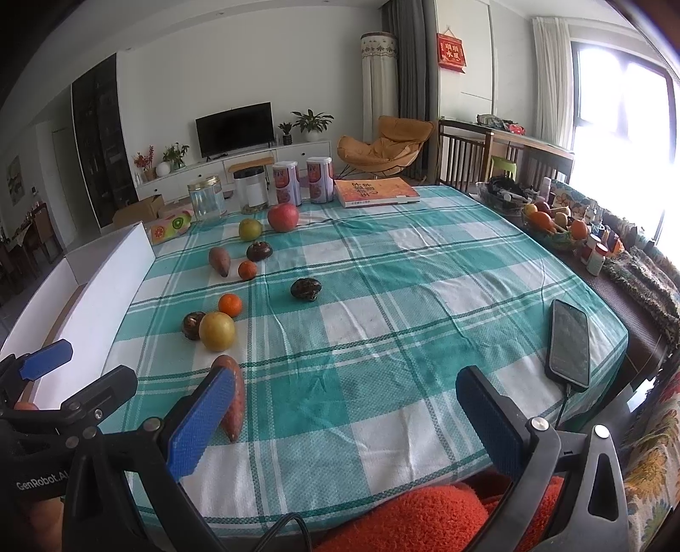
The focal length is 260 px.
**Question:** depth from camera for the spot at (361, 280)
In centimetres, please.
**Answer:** I'd say 39.8 centimetres.

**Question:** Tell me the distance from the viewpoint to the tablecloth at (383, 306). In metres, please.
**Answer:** It's about 0.353 metres away.

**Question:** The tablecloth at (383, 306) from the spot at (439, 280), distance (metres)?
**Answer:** Estimated: 0.109 metres.

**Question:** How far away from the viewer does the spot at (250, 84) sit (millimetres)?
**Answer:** Estimated at 2047 millimetres.

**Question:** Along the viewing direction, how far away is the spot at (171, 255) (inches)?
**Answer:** Close to 19.8 inches.

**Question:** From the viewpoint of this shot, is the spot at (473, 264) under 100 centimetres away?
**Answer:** Yes.

